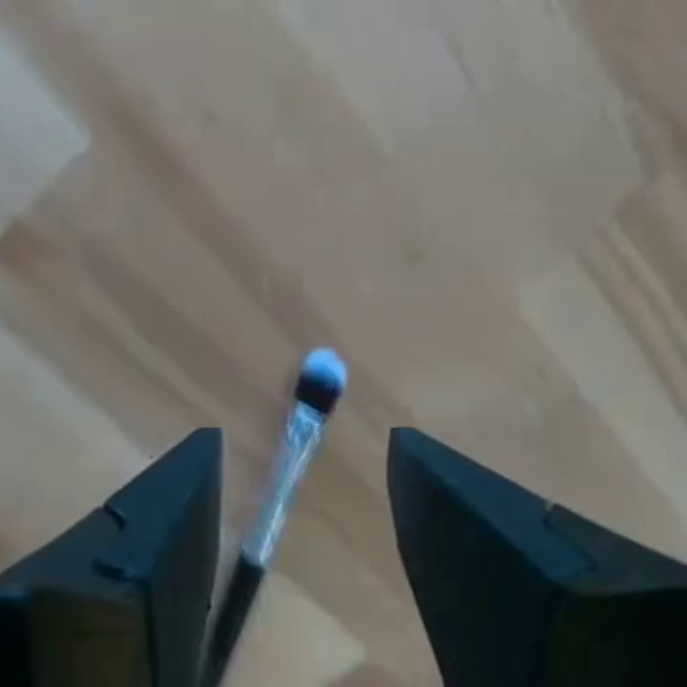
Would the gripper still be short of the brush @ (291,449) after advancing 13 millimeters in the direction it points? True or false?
True
